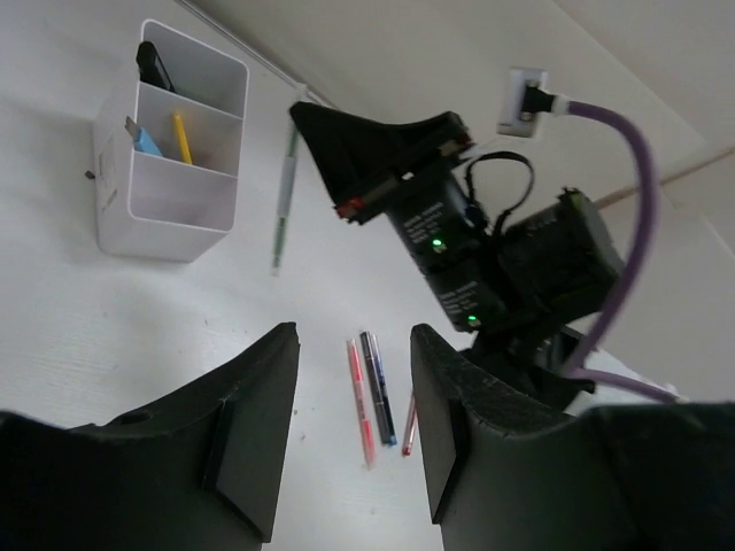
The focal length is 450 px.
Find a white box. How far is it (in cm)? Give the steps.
Position in the image: (167, 209)
Opposite edges: (156, 257), (177, 31)
Apparent size = √((177 - 156)² + (257 - 31)²) = 227 px
Real size ≈ 19.4 cm
Depth = focal length × real size / apparent size = 450 × 19.4 / 227 = 38.5 cm
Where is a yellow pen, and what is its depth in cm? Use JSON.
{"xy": [179, 131], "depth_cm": 38.6}
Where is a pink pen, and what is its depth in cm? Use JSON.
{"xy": [365, 429], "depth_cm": 52.9}
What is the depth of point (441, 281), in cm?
31.3
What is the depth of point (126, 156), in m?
0.348
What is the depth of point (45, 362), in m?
0.331
